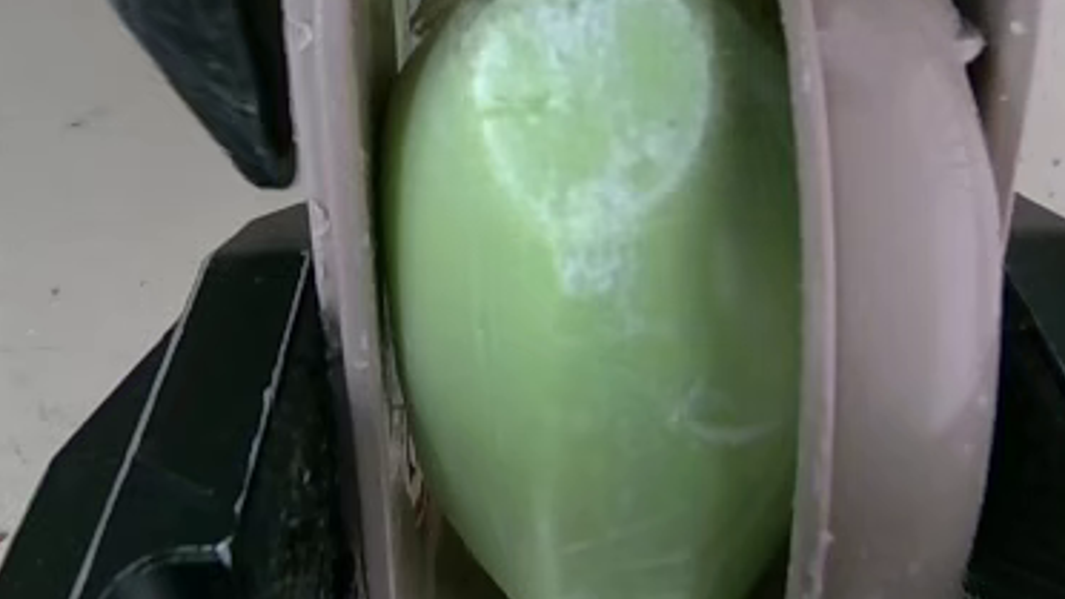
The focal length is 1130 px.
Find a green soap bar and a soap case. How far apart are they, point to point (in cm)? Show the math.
Green soap bar: pixel (585, 173), depth ≈ 5.8 cm
Soap case: pixel (923, 101), depth ≈ 5.7 cm
Offset in the image plane ≈ 1.8 cm
Depth offset = 5.8 - 5.7 = 0.1 cm
Straight-line distance = √(offset in the image plane² + depth offset²) = √(1.8² + 0.1²) = 1.8 cm
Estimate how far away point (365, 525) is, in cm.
7.1
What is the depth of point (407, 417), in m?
0.07
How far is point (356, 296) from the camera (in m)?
0.07
